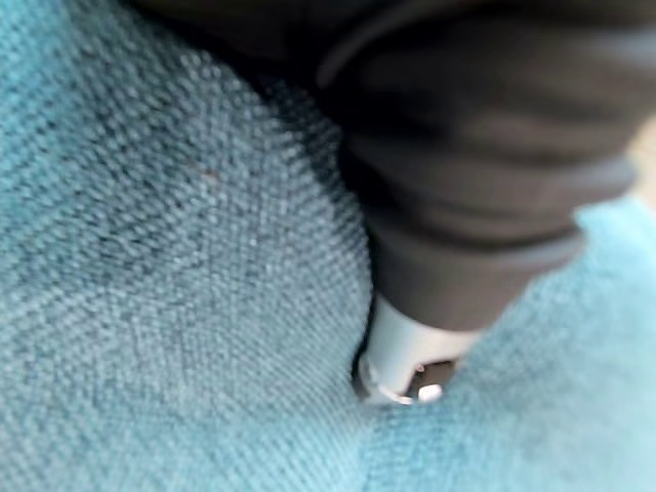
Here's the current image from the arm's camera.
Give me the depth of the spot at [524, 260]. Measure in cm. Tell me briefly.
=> It's about 6.2 cm away.
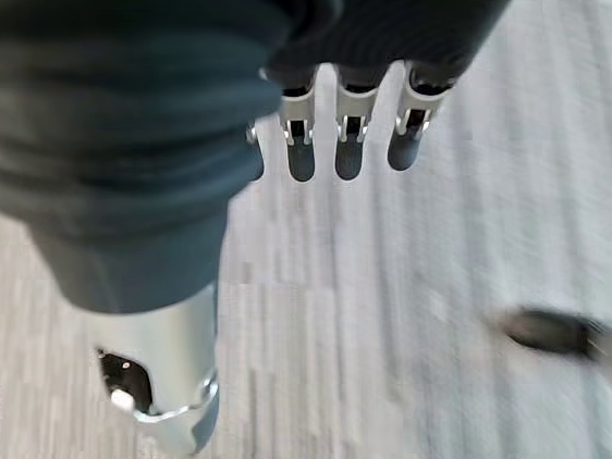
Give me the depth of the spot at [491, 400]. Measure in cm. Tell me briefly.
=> It's about 61.0 cm away.
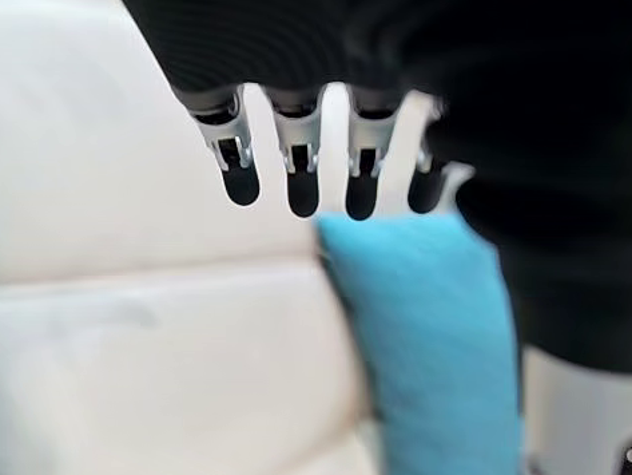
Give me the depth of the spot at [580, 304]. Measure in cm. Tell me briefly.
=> It's about 5.9 cm away.
